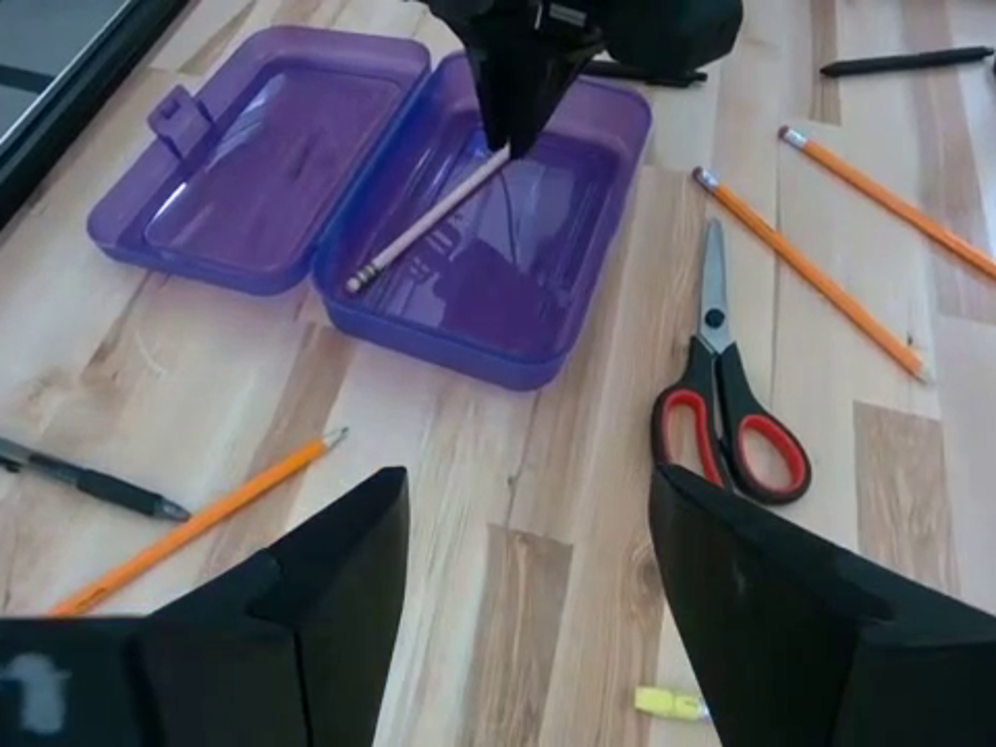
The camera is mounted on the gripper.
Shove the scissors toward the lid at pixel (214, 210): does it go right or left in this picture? Left
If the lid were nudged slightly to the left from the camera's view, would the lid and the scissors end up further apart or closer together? Further apart
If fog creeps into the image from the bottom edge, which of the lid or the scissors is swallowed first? The scissors
